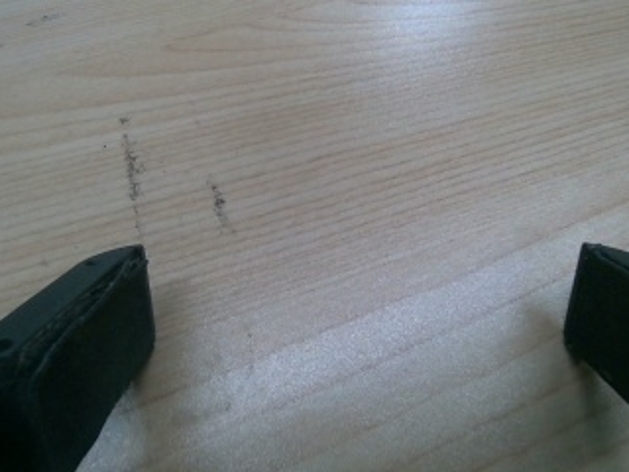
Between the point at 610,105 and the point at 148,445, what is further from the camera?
the point at 610,105

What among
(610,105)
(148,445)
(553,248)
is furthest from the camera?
(610,105)

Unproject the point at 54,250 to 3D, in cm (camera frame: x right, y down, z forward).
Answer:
(-6.8, 0.4, 11.1)

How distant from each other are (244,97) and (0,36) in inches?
3.47

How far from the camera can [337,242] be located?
11.3 cm

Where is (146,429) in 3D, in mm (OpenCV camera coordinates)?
(-37, 43, 93)

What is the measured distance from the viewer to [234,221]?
115 mm

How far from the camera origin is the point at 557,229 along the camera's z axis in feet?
0.378

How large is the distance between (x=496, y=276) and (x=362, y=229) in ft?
0.119

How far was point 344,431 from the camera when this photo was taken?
3.69 inches

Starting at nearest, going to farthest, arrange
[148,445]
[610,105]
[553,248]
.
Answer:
[148,445], [553,248], [610,105]

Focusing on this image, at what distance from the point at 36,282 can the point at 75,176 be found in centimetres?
3.2

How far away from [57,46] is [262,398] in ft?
0.434

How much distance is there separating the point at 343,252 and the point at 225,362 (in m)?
0.040

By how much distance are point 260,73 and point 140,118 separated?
0.040m

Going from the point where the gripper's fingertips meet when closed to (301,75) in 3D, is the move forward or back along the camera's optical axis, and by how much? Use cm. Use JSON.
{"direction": "forward", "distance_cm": 2.3}

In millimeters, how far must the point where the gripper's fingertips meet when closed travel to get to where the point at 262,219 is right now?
26

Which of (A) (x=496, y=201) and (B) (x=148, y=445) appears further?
(A) (x=496, y=201)

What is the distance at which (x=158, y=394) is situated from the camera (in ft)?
0.316

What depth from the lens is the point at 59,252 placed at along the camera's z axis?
0.111 metres

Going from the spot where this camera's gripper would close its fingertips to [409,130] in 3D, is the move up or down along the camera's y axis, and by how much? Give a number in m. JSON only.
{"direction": "up", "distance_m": 0.039}

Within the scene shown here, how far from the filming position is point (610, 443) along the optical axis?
9.3cm

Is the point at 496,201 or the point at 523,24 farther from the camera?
the point at 523,24

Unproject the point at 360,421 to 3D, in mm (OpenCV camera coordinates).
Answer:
(10, 41, 95)

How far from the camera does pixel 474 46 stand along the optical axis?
0.144 meters

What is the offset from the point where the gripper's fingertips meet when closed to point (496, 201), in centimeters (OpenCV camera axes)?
(4.2, -1.7, 0.5)

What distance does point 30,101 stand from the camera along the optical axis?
131 millimetres
